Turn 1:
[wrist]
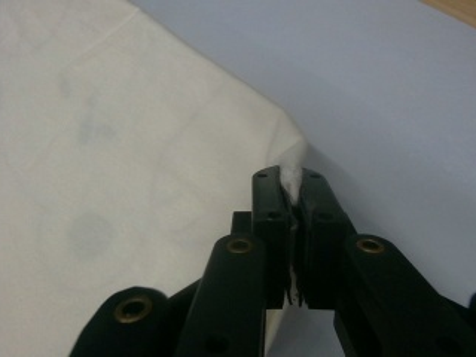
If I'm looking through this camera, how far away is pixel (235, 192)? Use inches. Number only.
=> 6.0
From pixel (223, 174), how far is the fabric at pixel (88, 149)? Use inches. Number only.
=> 3.0
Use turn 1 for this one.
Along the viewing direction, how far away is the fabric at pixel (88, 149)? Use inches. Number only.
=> 7.0
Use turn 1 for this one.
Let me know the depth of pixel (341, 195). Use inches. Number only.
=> 5.8
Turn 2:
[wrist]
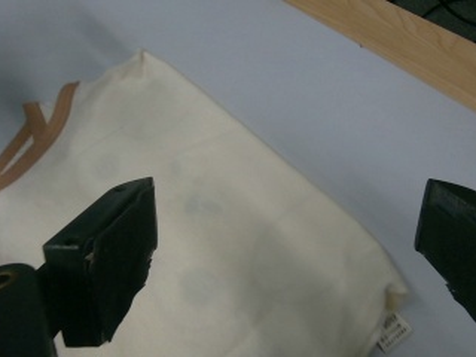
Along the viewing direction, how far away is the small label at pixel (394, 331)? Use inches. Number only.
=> 6.3
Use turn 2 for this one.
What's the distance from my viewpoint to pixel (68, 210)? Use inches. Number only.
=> 8.7
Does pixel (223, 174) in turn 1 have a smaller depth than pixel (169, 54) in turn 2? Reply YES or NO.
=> YES
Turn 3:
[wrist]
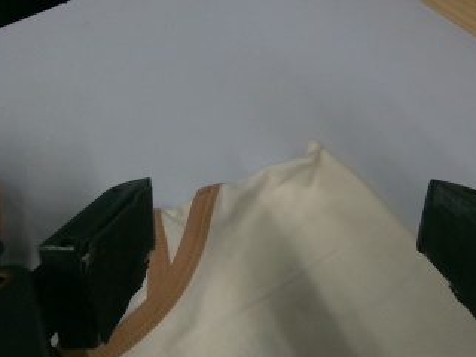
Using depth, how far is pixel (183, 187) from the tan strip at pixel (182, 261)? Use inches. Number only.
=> 1.7
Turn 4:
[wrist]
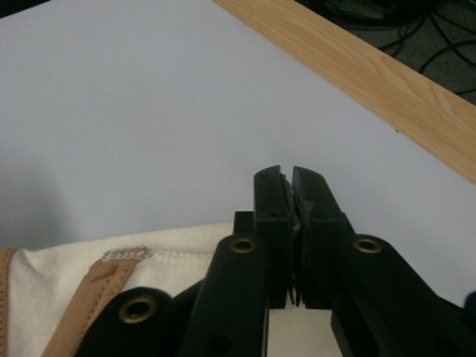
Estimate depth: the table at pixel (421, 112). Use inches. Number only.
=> 11.3
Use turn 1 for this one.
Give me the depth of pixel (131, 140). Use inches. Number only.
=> 6.9
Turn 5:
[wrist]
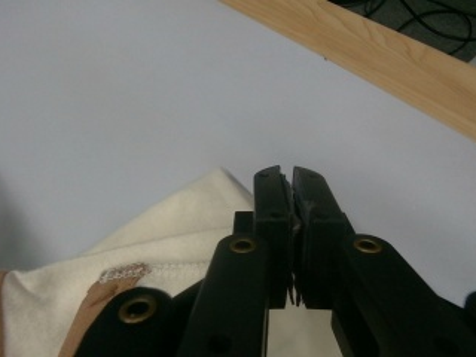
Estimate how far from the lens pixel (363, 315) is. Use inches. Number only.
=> 2.3
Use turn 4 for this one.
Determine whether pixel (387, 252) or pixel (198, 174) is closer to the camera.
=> pixel (387, 252)
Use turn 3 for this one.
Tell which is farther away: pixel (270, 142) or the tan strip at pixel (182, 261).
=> pixel (270, 142)
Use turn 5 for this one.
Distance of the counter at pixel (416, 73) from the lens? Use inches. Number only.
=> 10.6
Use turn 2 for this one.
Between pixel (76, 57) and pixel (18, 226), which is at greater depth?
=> pixel (76, 57)
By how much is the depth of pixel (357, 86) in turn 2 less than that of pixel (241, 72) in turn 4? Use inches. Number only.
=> 2.1
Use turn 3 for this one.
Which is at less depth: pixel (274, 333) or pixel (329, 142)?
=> pixel (274, 333)
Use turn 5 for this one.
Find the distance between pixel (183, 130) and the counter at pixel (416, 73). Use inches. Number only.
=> 7.9
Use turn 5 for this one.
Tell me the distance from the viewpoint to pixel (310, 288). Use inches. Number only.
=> 3.2
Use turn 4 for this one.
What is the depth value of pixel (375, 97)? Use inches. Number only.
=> 11.9
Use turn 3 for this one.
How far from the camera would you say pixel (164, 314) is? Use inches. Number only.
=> 6.2
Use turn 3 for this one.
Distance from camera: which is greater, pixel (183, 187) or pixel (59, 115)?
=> pixel (59, 115)
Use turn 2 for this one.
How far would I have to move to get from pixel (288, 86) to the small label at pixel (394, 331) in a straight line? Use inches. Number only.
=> 7.2
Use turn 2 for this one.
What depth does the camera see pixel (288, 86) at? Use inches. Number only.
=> 10.1
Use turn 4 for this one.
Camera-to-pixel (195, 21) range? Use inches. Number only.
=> 13.9
